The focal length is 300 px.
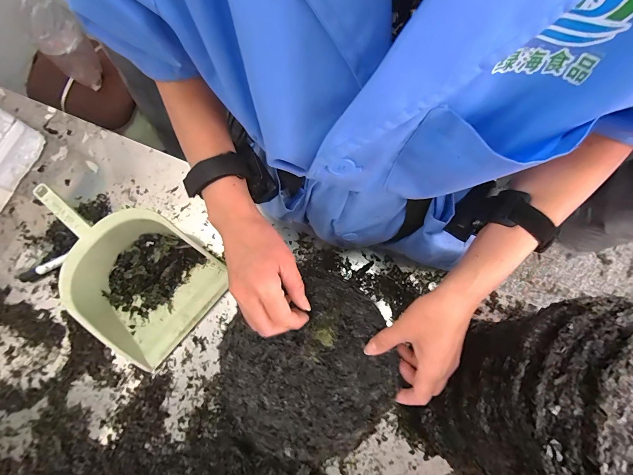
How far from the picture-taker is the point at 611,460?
215 mm

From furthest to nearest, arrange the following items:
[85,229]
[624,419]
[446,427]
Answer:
[85,229] > [446,427] > [624,419]

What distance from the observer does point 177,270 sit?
1.864ft

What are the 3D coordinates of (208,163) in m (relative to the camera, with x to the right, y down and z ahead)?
(-0.105, -0.072, 0.296)

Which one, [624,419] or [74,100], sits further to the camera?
[74,100]

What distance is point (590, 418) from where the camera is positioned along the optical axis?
22.6 centimetres

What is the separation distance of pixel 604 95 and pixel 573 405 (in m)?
0.223

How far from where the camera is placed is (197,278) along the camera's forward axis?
567mm

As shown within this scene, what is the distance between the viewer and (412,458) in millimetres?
505

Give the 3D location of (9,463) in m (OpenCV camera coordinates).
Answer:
(-0.516, 0.381, 0.511)

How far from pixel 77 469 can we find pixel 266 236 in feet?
1.793

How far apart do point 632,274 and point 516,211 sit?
162.2 centimetres

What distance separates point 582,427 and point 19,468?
2.589 feet

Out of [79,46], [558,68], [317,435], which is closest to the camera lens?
[558,68]

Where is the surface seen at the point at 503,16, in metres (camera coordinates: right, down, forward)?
(0.079, -0.094, 0.129)

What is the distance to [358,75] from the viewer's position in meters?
0.175

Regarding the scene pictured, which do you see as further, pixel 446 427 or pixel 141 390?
pixel 141 390

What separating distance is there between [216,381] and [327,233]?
13.45 inches

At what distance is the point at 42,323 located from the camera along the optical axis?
0.562m

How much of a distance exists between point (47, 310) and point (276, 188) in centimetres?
54.7

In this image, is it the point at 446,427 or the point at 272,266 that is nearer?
the point at 272,266

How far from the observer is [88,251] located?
0.505 meters

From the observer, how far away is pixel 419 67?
0.471ft
